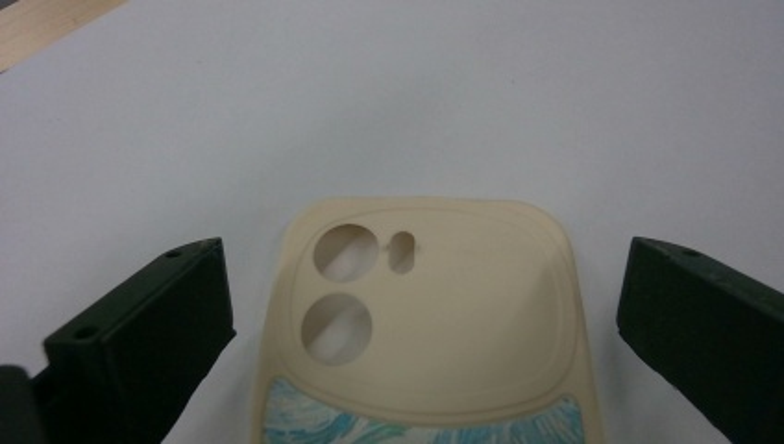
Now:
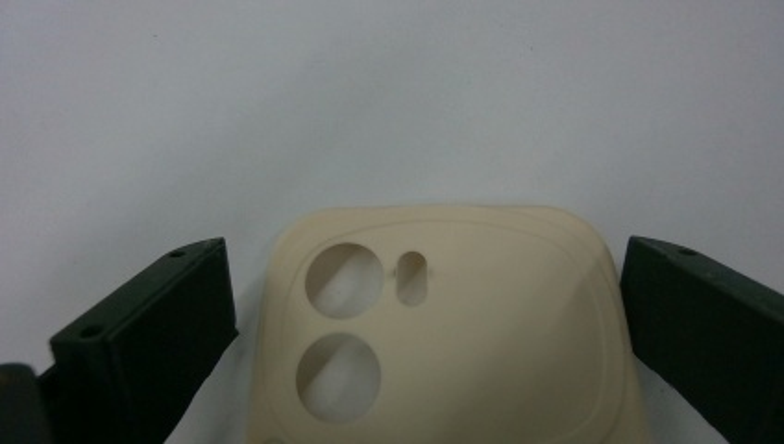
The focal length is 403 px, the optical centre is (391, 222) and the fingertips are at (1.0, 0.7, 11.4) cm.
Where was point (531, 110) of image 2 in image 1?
[522, 125]
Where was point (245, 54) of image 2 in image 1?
[273, 79]
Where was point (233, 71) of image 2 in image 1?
[262, 91]
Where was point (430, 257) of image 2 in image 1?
[418, 236]
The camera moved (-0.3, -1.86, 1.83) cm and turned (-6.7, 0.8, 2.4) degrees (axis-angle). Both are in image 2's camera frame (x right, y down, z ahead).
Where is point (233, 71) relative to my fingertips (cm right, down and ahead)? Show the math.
Same point in image 1: (262, 91)
Lens distortion: small
Without the rotation = (262, 91) rotated by (6.7, -0.8, -2.4) degrees = (243, 42)
Parallax in y = 42 - 71 = -29 px
Pixels from centre = 42 - 222 = -180 px
Depth = (focal length × move down - pixels from centre × move ahead) / parallax = (403 × (-1.86) - (-180) × 1.83) / (-29) = (-749.58 - (-329.4)) / (-29) = -420.18 / (-29) = 14.5 cm
Right of the camera = (x - centre x) × depth / focal length = (233 - 391) × 14.5 / 403 = -5.7 cm
Down from the camera = (y - centre y) × depth / focal length = (71 - 222) × 14.5 / 403 = -5.4 cm
Offset = (right, down, depth) - fingertips = (-5.7, -5.4, 14.5) - (1.0, 0.7, 11.4) = (-6.7, -6.1, 3.1) cm
If I closed now, would that point be between the fingertips? no
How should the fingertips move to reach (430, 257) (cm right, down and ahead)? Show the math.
Same point in image 1: (418, 236)
Lens distortion: small
Without the rotation = (418, 236) rotated by (6.7, -0.8, -2.4) degrees = (412, 188)
Parallax in y = 188 - 257 = -69 px
Pixels from centre = 188 - 222 = -34 px
Depth = (focal length × move down - pixels from centre × move ahead) / parallax = (403 × (-1.86) - (-34) × 1.83) / (-69) = (-749.58 - (-62.22)) / (-69) = -687.36 / (-69) = 10.0 cm
Right of the camera = (x - centre x) × depth / focal length = (430 - 391) × 10.0 / 403 = 1.0 cm
Down from the camera = (y - centre y) × depth / focal length = (257 - 222) × 10.0 / 403 = 0.9 cm
Offset = (right, down, depth) - fingertips = (1.0, 0.9, 10.0) - (1.0, 0.7, 11.4) = (0.0, 0.2, -1.4) cm
If I closed now, would that point be between the fingertips? yes
